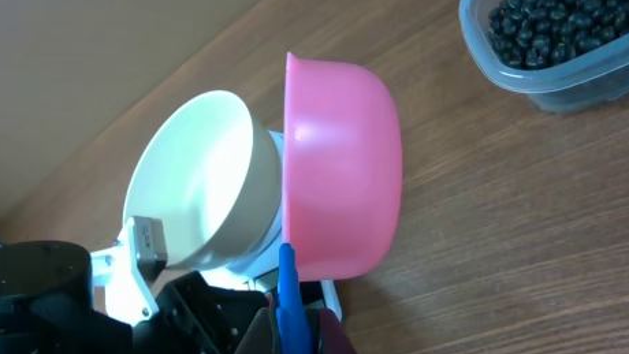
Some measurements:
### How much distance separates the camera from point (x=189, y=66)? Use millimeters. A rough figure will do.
677

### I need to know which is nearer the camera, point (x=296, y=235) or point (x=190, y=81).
point (x=296, y=235)

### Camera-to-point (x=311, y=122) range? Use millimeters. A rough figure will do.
126

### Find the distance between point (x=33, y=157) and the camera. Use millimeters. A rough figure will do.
814

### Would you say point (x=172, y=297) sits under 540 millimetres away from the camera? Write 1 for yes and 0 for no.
1

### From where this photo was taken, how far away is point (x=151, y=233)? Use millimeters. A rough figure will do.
314

